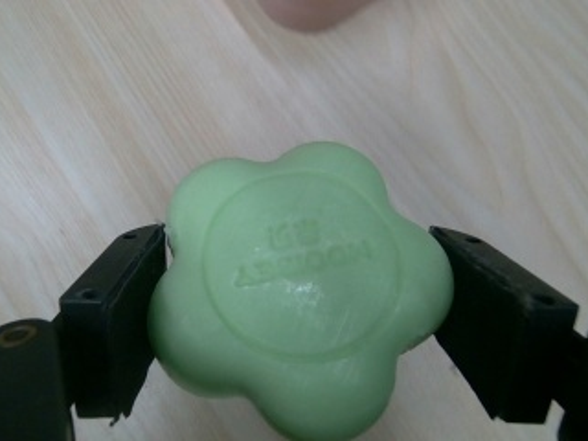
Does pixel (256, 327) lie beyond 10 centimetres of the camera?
No.
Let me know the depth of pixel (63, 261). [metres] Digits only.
0.138
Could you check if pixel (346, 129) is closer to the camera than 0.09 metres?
No.
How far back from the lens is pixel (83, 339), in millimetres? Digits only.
60
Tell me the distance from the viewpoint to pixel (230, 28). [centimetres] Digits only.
15.7
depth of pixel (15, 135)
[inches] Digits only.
5.5
